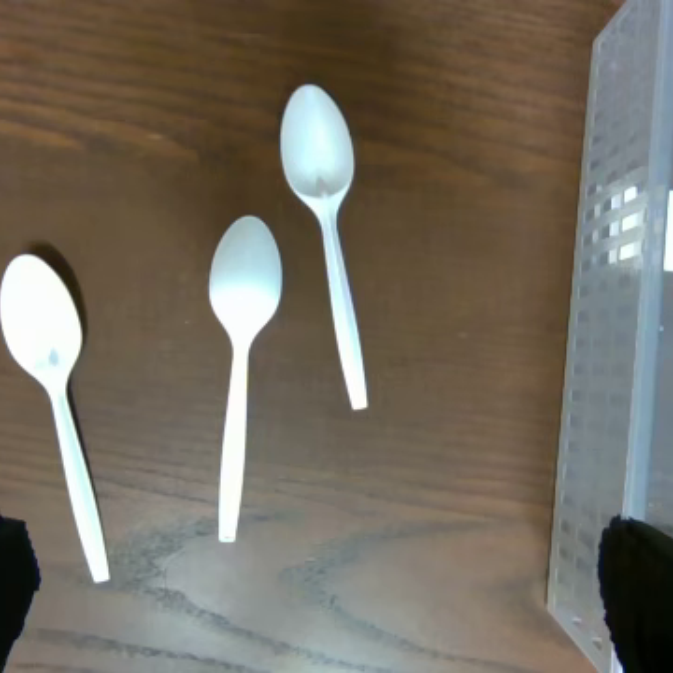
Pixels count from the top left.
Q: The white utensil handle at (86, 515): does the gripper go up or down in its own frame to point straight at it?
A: down
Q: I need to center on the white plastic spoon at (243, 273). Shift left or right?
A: left
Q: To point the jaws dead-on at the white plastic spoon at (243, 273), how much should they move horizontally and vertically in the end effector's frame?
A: 3.3 centimeters left; 3.7 centimeters down
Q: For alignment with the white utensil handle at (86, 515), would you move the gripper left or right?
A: left
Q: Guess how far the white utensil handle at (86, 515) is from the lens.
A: around 30.9 centimeters
